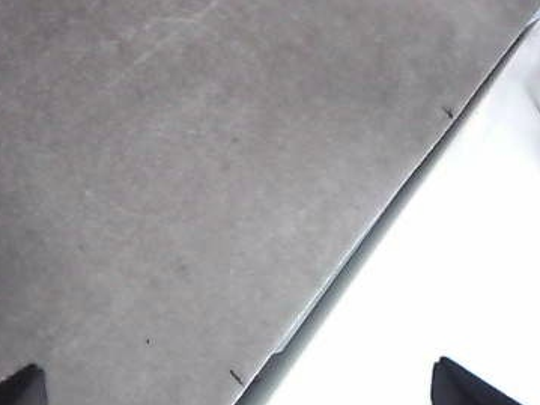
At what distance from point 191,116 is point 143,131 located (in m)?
0.03

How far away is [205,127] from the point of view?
338 millimetres

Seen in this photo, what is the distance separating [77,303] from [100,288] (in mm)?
12

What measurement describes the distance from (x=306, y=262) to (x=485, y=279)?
0.12 metres

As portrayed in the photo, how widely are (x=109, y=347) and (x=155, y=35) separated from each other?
0.15m

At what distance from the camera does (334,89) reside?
1.271 feet

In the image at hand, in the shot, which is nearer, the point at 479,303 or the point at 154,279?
the point at 154,279

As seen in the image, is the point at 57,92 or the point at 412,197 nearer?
the point at 57,92

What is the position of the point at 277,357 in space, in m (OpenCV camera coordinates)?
(0.004, 0.075, 0.329)

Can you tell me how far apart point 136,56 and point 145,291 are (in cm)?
11.4

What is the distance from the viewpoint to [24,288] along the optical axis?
0.28 meters

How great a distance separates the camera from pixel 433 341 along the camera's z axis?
14.77 inches

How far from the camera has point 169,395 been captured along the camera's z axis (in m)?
0.29

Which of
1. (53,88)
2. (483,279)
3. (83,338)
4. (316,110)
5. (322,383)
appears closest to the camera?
(83,338)

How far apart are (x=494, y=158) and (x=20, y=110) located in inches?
11.32

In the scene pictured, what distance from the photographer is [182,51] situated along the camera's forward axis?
343 millimetres

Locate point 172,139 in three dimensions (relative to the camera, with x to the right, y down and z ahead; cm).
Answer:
(-4.7, -3.0, 32.7)

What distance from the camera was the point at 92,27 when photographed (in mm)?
321

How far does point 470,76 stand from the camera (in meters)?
0.45

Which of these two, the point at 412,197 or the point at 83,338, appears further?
the point at 412,197

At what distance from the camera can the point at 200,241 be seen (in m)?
0.32

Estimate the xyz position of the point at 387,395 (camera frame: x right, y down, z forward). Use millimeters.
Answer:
(60, 99, 351)

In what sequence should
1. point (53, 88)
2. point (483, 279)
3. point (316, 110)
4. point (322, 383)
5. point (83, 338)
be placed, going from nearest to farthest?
point (83, 338) → point (53, 88) → point (322, 383) → point (316, 110) → point (483, 279)
